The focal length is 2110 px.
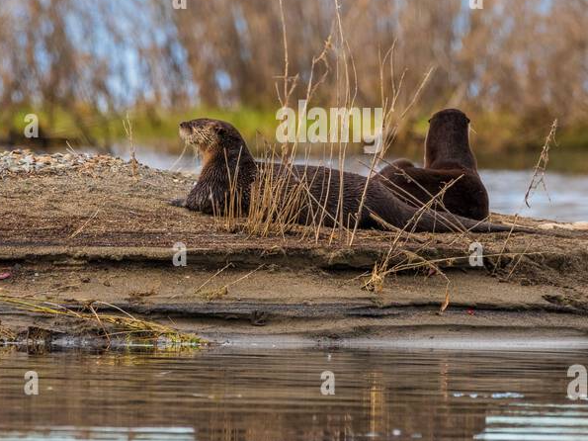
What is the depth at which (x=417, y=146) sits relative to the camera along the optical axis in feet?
101

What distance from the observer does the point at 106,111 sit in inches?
1267

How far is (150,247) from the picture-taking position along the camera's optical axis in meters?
13.4

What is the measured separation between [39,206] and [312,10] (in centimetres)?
2003

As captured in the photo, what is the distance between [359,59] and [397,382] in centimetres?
2170

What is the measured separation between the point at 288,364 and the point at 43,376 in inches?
54.0

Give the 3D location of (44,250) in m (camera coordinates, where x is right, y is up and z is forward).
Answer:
(-1.56, -0.19, 13.27)

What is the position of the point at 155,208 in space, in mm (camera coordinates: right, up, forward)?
(-954, 85, 14543)

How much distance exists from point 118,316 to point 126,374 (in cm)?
162

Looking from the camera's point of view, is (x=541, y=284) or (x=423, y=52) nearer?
(x=541, y=284)

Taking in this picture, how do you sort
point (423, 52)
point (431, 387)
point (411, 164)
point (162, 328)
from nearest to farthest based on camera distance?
point (431, 387) → point (162, 328) → point (411, 164) → point (423, 52)

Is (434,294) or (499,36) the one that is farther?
(499,36)

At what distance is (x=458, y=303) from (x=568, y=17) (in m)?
18.8

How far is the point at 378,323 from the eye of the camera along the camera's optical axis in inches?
503

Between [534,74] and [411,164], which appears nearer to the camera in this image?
[411,164]

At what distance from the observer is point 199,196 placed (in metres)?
14.4

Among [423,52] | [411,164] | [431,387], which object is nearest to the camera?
[431,387]

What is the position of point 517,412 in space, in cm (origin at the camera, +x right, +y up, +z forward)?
(103, -89, 972)

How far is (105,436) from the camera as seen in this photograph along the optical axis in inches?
347

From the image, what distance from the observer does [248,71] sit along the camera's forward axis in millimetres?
35814

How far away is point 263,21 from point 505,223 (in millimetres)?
20508

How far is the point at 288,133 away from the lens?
44.6ft

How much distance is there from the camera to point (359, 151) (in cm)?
2716
